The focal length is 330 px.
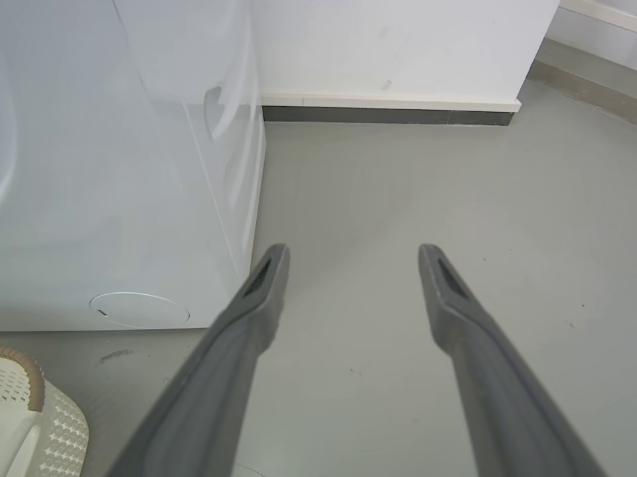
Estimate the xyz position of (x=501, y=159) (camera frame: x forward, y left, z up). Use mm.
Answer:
(798, -471, 205)

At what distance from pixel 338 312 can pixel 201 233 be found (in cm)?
28.6

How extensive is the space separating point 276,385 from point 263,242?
263mm

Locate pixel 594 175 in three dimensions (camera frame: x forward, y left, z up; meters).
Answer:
(0.764, -0.711, 0.162)

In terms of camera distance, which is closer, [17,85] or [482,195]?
[17,85]

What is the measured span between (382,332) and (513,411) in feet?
1.56

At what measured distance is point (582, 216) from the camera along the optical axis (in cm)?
67.5

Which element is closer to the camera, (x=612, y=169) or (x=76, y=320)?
(x=76, y=320)

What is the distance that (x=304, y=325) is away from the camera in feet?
1.72

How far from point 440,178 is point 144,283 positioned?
0.64m

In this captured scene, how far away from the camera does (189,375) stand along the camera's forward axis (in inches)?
2.71

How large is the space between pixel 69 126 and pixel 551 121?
45.18 inches

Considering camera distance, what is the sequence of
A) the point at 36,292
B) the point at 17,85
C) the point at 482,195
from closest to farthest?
the point at 17,85
the point at 36,292
the point at 482,195

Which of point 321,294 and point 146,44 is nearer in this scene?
point 146,44

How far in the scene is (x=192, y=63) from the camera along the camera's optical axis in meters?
0.30

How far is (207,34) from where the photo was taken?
0.35 metres

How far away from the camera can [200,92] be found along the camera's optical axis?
31.9 cm

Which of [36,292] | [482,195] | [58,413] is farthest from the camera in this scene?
[482,195]

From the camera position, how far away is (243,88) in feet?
1.80

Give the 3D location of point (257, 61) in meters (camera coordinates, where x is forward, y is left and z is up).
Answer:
(0.786, 0.144, 0.424)

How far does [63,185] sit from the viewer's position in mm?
265

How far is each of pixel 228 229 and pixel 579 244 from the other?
0.69 meters

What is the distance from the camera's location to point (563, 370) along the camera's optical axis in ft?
1.54
